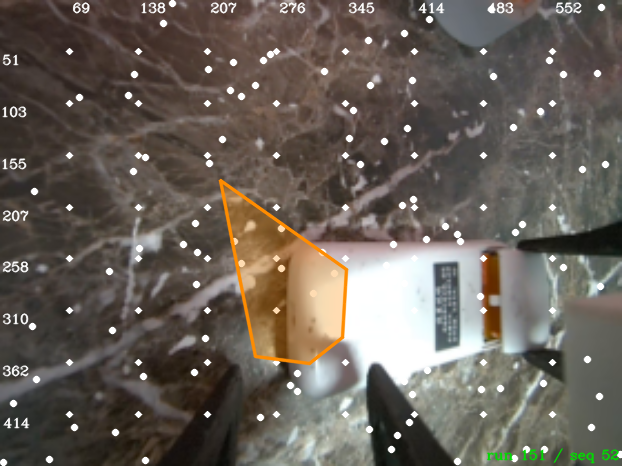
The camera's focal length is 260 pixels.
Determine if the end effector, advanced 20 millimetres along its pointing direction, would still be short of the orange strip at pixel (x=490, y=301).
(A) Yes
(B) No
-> (A) Yes
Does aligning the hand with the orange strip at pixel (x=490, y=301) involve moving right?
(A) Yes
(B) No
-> (A) Yes
